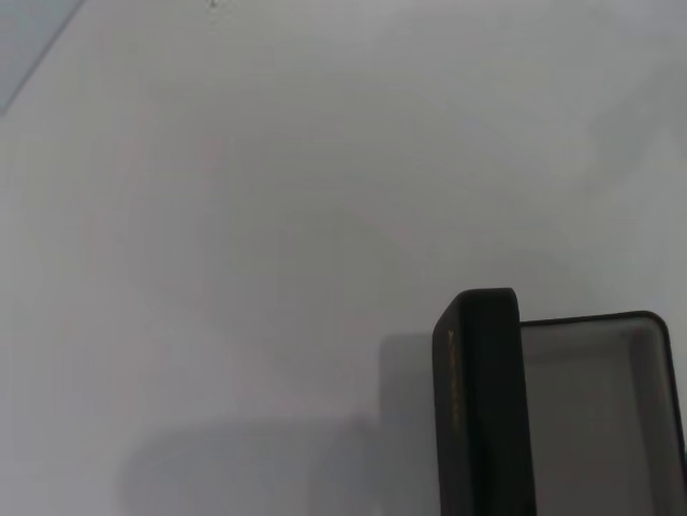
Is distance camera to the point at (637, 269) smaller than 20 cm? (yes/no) no
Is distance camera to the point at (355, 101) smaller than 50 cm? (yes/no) yes
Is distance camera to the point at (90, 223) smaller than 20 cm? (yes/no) no
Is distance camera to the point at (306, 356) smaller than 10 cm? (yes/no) no
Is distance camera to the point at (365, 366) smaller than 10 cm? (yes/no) no
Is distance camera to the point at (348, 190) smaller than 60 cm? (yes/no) yes
